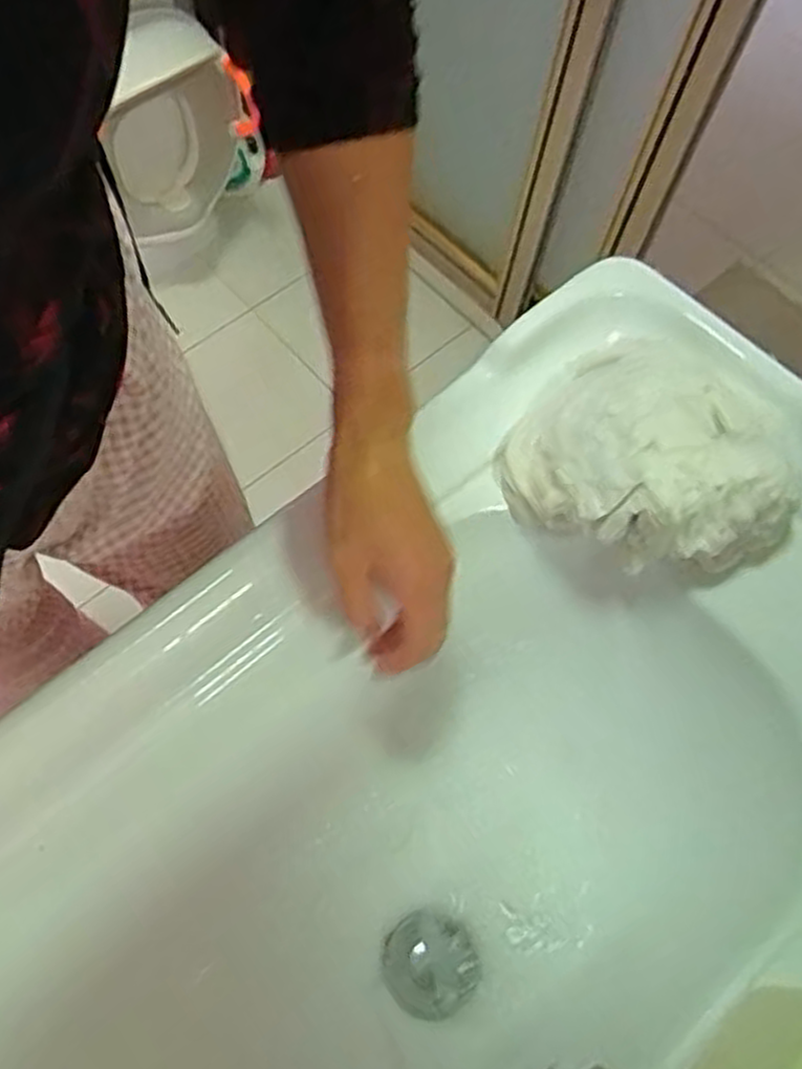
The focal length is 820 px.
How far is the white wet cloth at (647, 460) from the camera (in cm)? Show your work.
Edges: (493, 468), (796, 468)
Physical size ≈ 19.3 cm
Size in pixels = 796 - 493 = 303 px
Depth = focal length * physical size / size in pixels = 820 * 19.3 / 303 = 52.2 cm
